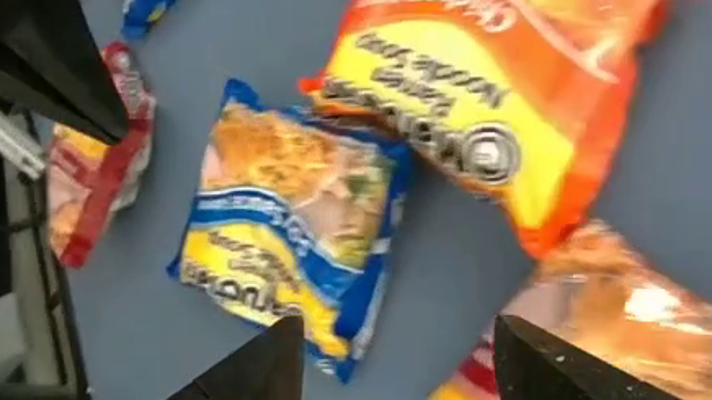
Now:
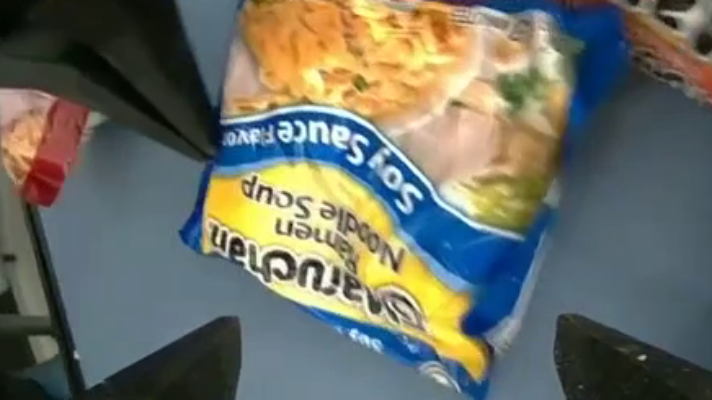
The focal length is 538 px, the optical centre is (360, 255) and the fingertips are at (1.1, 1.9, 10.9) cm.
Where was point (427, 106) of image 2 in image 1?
[311, 192]
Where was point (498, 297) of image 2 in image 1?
[352, 310]
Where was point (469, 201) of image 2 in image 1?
[332, 250]
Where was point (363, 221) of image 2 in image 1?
[280, 261]
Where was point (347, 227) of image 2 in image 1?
[272, 265]
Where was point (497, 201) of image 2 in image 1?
[348, 251]
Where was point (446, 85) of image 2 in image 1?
[321, 181]
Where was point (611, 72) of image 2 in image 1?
[406, 179]
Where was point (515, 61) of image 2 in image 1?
[358, 170]
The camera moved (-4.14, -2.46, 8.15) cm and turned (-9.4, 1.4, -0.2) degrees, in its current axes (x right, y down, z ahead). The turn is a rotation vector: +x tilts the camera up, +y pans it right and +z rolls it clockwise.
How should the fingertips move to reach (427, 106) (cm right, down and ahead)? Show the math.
Match in image 1: (311, 192)
Lens distortion: small
Corrected for the turn = (311, 192) rotated by (9.4, -1.4, 0.2) degrees = (296, 99)
Disparity in x = 296 - 427 = -131 px
Pixels from centre = 296 - 360 = -64 px
Depth = (focal length * move right - pixels from centre * move ahead) / disparity = (538 * (-4.14) - (-64) * 8.15) / (-131) = (-2227.32 - (-521.6)) / (-131) = -1705.72 / (-131) = 13.0 cm
Right of the camera = (x - centre x) * depth / focal length = (427 - 360) * 13.0 / 538 = 1.6 cm
Down from the camera = (y - centre y) * depth / focal length = (106 - 255) * 13.0 / 538 = -3.6 cm
From the fingertips = (right, down, depth) - fingertips = (1.6, -3.6, 13.0) - (1.1, 1.9, 10.9) = (0.5, -5.5, 2.1) cm
Between the fingers? no
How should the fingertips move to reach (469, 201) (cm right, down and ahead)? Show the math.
Match in image 1: (332, 250)
Lens distortion: small
Corrected for the turn = (332, 250) rotated by (9.4, -1.4, 0.2) degrees = (318, 161)
Disparity in x = 318 - 469 = -151 px
Pixels from centre = 318 - 360 = -42 px
Depth = (focal length * move right - pixels from centre * move ahead) / disparity = (538 * (-4.14) - (-42) * 8.15) / (-151) = (-2227.32 - (-342.3)) / (-151) = -1885.02 / (-151) = 12.5 cm
Right of the camera = (x - centre x) * depth / focal length = (469 - 360) * 12.5 / 538 = 2.5 cm
Down from the camera = (y - centre y) * depth / focal length = (201 - 255) * 12.5 / 538 = -1.3 cm
From the fingertips = (right, down, depth) - fingertips = (2.5, -1.3, 12.5) - (1.1, 1.9, 10.9) = (1.4, -3.2, 1.6) cm
Between the fingers? no
